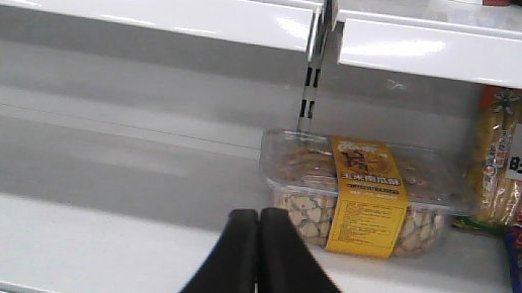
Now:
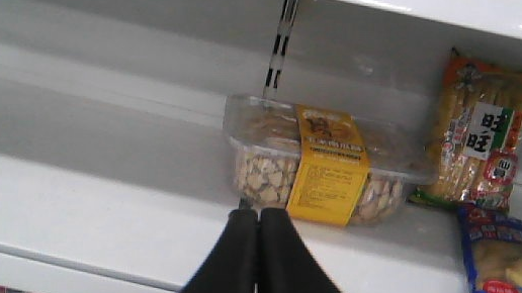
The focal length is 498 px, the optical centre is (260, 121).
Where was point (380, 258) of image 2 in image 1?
[426, 291]
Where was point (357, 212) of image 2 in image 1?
[399, 244]
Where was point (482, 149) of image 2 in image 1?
out of view
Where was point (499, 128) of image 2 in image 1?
out of view
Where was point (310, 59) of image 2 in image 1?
[343, 88]
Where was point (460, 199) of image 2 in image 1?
[507, 223]
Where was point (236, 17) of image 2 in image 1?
[268, 53]
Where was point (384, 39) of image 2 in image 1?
hidden
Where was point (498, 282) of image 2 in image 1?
out of view
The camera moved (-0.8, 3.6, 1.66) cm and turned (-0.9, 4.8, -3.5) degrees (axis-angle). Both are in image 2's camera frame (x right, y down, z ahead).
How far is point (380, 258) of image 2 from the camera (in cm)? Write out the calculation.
Same point in image 1: (426, 291)
Lens distortion: small
With the camera's turn undone = (426, 291) rotated by (0.9, -4.8, 3.5) degrees = (370, 287)
Disparity in y = 287 - 258 = 29 px
Pixels from centre = 287 - 121 = 166 px
Depth = (focal length * move down - pixels from centre * move ahead) / disparity = (498 * 3.6 - 166 * 1.66) / 29 = (1792.8 - 275.56) / 29 = 1517.24 / 29 = 52.3 cm
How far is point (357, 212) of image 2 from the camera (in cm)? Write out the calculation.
Same point in image 1: (399, 244)
Lens distortion: small
With the camera's turn undone = (399, 244) rotated by (0.9, -4.8, 3.5) degrees = (347, 240)
Disparity in y = 240 - 212 = 28 px
Pixels from centre = 240 - 121 = 119 px
Depth = (focal length * move down - pixels from centre * move ahead) / disparity = (498 * 3.6 - 119 * 1.66) / 28 = (1792.8 - 197.54) / 28 = 1595.26 / 28 = 57.0 cm
